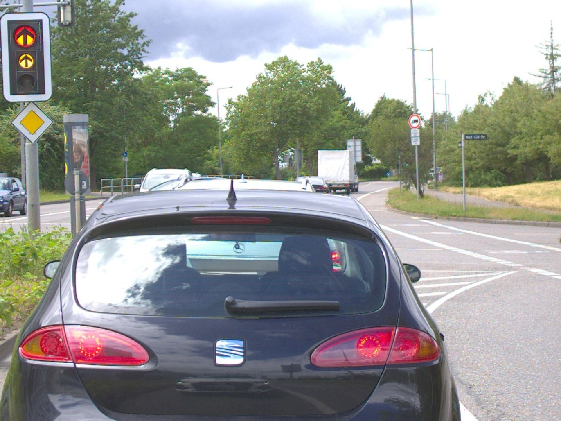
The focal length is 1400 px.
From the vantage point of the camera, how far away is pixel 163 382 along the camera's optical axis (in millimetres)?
4894

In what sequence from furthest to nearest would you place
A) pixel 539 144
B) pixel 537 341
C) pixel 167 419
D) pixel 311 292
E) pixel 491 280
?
pixel 539 144 > pixel 491 280 > pixel 537 341 > pixel 311 292 > pixel 167 419

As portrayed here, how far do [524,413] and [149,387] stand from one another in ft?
16.2

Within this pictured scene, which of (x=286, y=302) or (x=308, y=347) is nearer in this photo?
(x=308, y=347)

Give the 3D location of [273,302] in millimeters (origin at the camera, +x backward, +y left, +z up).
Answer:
(-5552, 26, -361)

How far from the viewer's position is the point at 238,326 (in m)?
5.02

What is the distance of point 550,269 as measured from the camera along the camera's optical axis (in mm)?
22821

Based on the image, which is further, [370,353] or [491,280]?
[491,280]

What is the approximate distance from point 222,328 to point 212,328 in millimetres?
44

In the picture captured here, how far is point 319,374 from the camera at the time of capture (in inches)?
189

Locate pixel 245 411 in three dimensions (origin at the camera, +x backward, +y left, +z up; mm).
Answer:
(-4772, 119, -678)

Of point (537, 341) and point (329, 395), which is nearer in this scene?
point (329, 395)

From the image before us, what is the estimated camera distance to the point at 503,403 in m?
9.61

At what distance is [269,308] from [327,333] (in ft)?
1.75

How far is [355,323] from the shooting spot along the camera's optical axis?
495 cm

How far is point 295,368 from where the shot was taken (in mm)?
4786

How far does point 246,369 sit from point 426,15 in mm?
62858

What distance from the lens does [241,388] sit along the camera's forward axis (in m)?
4.75

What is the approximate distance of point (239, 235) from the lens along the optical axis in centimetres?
522

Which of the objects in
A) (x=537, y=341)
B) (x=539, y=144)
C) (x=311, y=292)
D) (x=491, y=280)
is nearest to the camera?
(x=311, y=292)

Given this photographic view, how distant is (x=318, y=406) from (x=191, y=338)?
496mm

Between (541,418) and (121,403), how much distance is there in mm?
4699

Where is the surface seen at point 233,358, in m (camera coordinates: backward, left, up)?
(-4.88, 0.16, -0.51)
